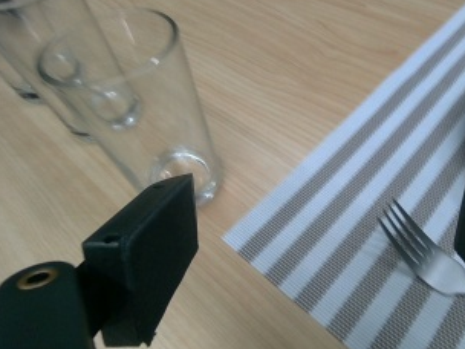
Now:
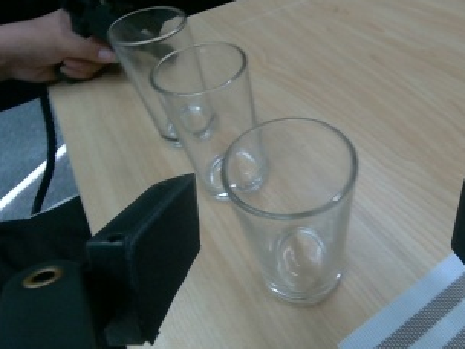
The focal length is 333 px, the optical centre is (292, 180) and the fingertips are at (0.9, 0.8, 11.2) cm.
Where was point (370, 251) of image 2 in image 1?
[248, 155]
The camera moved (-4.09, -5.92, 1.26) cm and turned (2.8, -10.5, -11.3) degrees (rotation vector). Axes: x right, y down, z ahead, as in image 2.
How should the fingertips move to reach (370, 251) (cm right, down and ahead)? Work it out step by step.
In image 1: (248, 155)
Lens distortion: small
Corrected for the turn = (248, 155) rotated by (-2.8, 10.5, 11.3) degrees = (313, 169)
Disparity in y = 169 − 251 = -82 px
Pixels from centre = 169 − 180 = -11 px
Depth = (focal length × move down − pixels from centre × move ahead) / disparity = (333 × (-5.92) − (-11) × 1.26) / (-82) = (-1971.36 − (-13.86)) / (-82) = -1957.5 / (-82) = 23.9 cm
Right of the camera = (x − centre x) × depth / focal length = (370 − 292) × 23.9 / 333 = 5.6 cm
Down from the camera = (y − centre y) × depth / focal length = (251 − 180) × 23.9 / 333 = 5.1 cm
Offset = (right, down, depth) − fingertips = (5.6, 5.1, 23.9) − (0.9, 0.8, 11.2) = (4.7, 4.3, 12.7) cm
If I closed now, would that point be between the fingertips? no
